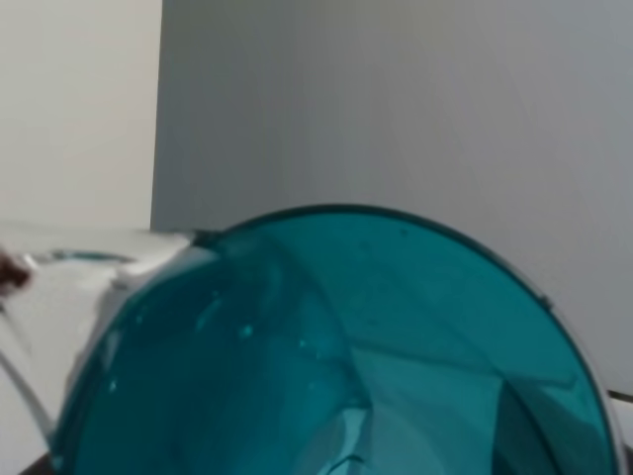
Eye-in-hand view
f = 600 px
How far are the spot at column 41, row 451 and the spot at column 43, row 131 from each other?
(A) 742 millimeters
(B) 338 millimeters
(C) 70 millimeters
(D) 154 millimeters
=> D
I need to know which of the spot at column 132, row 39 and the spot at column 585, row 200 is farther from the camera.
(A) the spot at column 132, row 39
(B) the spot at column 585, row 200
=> B
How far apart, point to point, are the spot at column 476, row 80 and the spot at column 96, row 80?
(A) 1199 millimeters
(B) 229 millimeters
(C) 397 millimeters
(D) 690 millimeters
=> B
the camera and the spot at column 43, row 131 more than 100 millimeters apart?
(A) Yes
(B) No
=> A
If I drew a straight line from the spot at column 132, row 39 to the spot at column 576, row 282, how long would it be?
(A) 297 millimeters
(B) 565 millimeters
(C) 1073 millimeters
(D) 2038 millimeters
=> A
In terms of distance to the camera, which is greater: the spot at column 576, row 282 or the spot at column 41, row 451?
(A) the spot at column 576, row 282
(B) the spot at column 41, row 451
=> A
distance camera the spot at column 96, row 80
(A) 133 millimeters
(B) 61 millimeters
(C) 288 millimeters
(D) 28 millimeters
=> C
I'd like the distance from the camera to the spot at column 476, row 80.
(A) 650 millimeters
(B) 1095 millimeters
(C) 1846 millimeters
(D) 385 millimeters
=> D
